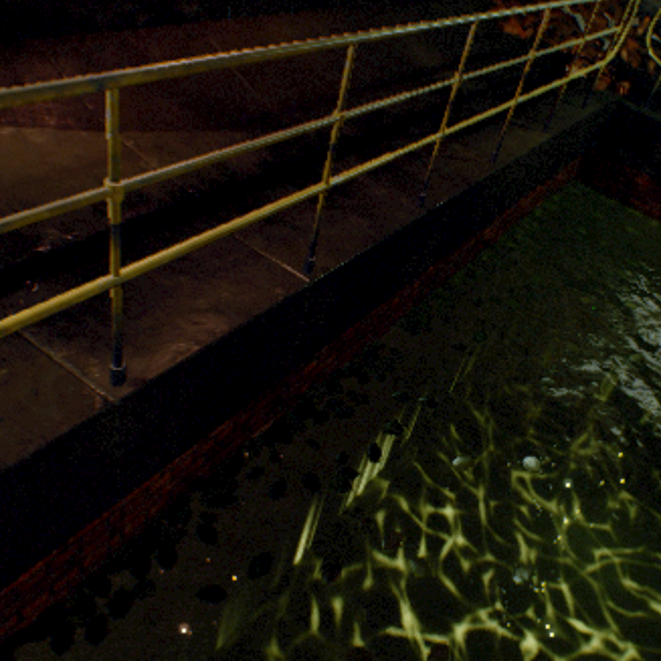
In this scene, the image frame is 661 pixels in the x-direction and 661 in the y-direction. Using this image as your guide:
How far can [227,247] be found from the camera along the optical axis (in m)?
3.75

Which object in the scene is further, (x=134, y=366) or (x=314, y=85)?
(x=314, y=85)

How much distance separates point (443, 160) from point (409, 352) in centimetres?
198

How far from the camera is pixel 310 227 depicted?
4.07m

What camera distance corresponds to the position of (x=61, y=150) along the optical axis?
151 inches

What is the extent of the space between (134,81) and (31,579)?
226 centimetres

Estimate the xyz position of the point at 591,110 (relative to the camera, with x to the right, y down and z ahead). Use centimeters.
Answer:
(307, -259, 711)

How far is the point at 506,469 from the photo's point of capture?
9.25 meters

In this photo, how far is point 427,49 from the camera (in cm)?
670

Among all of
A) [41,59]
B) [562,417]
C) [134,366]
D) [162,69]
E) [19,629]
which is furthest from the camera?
[562,417]

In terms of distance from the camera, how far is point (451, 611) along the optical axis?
7.65 metres

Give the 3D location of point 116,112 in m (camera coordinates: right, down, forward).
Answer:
(-0.63, -0.67, 2.10)

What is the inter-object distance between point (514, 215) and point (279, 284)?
4.18 m

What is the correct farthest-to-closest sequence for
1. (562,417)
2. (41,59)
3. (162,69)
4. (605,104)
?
1. (562,417)
2. (605,104)
3. (41,59)
4. (162,69)

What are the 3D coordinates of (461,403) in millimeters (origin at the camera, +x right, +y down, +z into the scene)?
(2021, 1080, 9525)

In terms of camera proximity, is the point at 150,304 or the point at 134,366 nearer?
the point at 134,366

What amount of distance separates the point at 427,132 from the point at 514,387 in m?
5.71

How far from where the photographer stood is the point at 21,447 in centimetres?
259

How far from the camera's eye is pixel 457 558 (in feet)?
26.6

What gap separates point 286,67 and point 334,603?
541 centimetres

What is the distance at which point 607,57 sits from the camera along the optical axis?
6.62 m

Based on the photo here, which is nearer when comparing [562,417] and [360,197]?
[360,197]

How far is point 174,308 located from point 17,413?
0.85m
